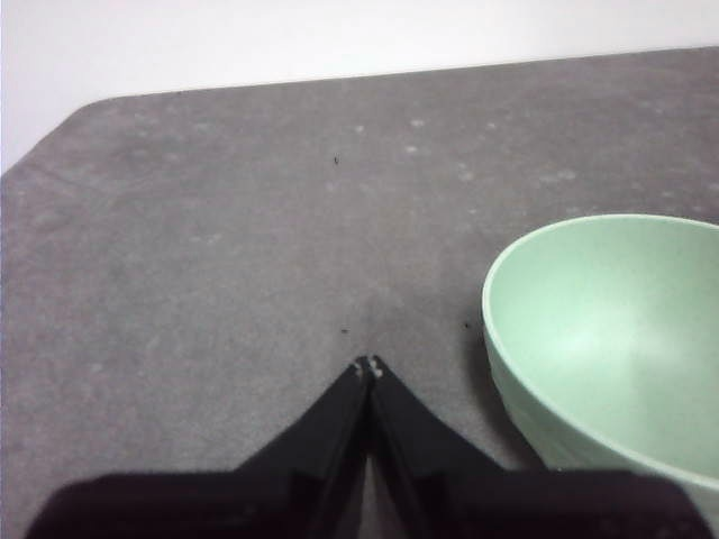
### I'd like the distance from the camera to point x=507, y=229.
It's about 38.1 cm away.

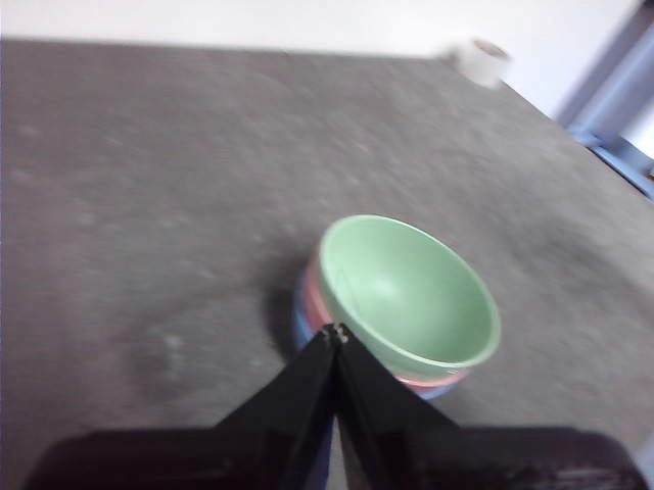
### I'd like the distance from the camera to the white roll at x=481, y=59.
It's about 102.6 cm away.

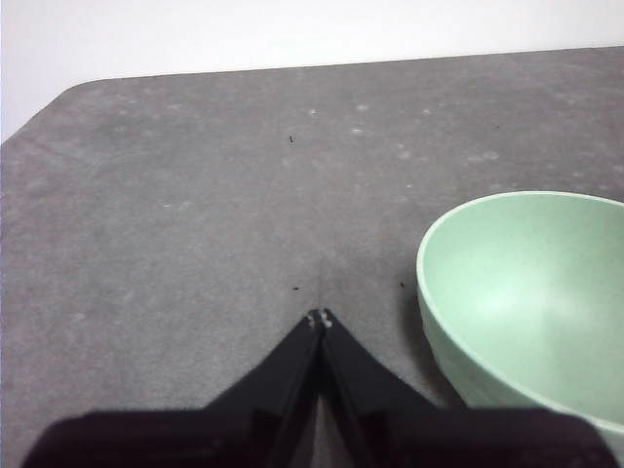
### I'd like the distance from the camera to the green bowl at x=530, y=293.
It's about 26.5 cm away.

